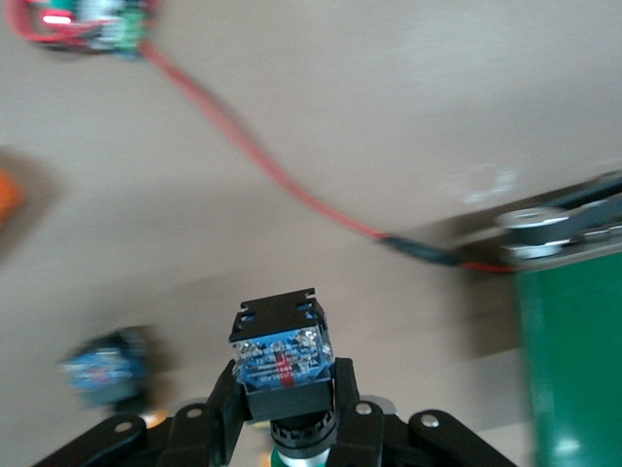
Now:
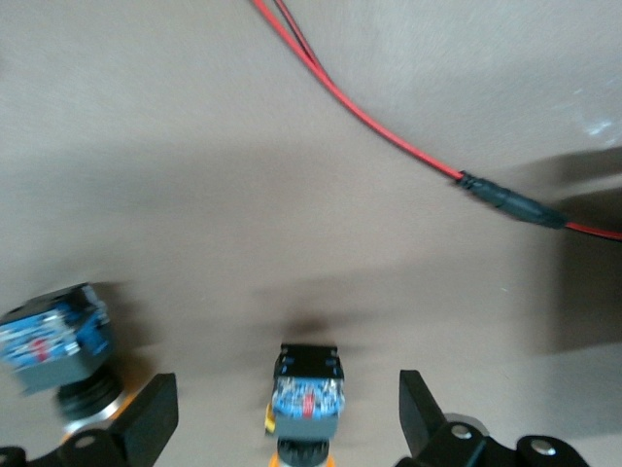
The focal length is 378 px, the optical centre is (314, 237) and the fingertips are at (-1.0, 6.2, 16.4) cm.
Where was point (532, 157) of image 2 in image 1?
[431, 219]
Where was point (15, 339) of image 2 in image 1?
[77, 368]
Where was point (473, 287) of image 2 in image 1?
[406, 312]
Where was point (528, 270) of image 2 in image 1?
[443, 298]
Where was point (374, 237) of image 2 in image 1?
[327, 279]
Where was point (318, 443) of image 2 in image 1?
[316, 415]
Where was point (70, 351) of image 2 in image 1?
[118, 375]
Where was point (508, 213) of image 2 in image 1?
[421, 259]
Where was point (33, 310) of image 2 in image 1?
[90, 347]
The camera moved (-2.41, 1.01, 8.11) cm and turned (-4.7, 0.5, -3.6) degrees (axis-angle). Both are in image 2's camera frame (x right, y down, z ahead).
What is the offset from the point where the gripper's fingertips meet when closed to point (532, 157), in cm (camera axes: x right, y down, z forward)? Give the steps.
Match in image 1: (431, 219)
Lens distortion: small
With the camera's turn undone = (431, 219) rotated by (4.7, -0.5, 3.6) degrees = (430, 195)
Disparity in x = 430 - 532 = -102 px
Pixels from centre = 430 - 314 = 116 px
Depth = (focal length * move right - pixels from centre * move ahead) / disparity = (378 * (-2.41) - 116 * 8.11) / (-102) = (-910.98 - 940.76) / (-102) = -1851.74 / (-102) = 18.2 cm
Right of the camera ≈ 10.7 cm
Down from the camera ≈ -3.9 cm
Offset = (right, down, depth) - fingertips = (10.7, -3.9, 18.2) - (-1.0, 6.2, 16.4) = (11.7, -10.1, 1.8) cm
If I closed now, would that point be between the fingertips? no
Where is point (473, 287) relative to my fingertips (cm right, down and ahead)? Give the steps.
Match in image 1: (406, 312)
Lens distortion: small
With the camera's turn undone = (406, 312) rotated by (4.7, -0.5, 3.6) degrees = (397, 286)
Disparity in x = 397 - 473 = -76 px
Pixels from centre = 397 - 314 = 83 px
Depth = (focal length * move right - pixels from centre * move ahead) / disparity = (378 * (-2.41) - 83 * 8.11) / (-76) = (-910.98 - 673.13) / (-76) = -1584.11 / (-76) = 20.8 cm
Right of the camera ≈ 8.9 cm
Down from the camera ≈ 2.8 cm
Offset = (right, down, depth) - fingertips = (8.9, 2.8, 20.8) - (-1.0, 6.2, 16.4) = (9.9, -3.4, 4.4) cm
If I closed now, would that point be between the fingertips? no
